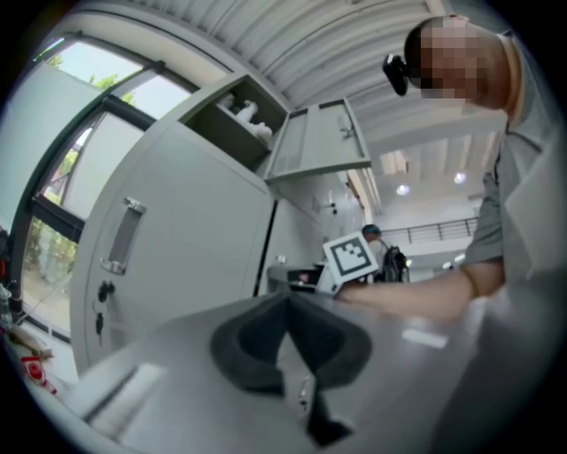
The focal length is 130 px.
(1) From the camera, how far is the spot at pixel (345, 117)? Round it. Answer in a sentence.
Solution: The spot at pixel (345, 117) sits 33 cm from the camera.
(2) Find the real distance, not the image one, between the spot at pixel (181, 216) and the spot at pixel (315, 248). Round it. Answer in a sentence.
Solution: The spot at pixel (181, 216) and the spot at pixel (315, 248) sit about 42 cm from each other.
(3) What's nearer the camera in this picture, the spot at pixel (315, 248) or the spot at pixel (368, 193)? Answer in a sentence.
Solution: Comparing the spot at pixel (315, 248) with the spot at pixel (368, 193), the nearer to the camera is the spot at pixel (315, 248).
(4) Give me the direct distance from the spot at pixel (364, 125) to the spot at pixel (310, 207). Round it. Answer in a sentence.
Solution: As the crow flies, the spot at pixel (364, 125) to the spot at pixel (310, 207) is 164 cm.
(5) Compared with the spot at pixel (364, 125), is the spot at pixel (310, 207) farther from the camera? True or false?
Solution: false
